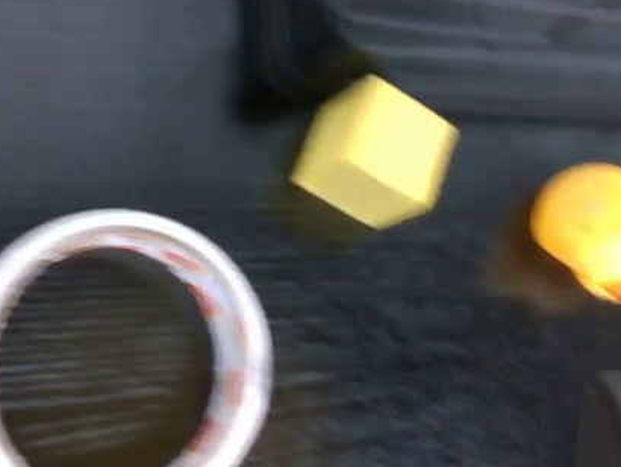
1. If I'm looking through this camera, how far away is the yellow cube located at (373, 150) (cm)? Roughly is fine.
34
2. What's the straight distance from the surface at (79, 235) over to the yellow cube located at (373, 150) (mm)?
114
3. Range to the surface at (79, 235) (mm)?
290
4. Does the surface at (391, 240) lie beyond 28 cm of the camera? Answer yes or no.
yes
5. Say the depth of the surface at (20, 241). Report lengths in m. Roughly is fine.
0.30
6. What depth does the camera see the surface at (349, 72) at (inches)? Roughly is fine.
14
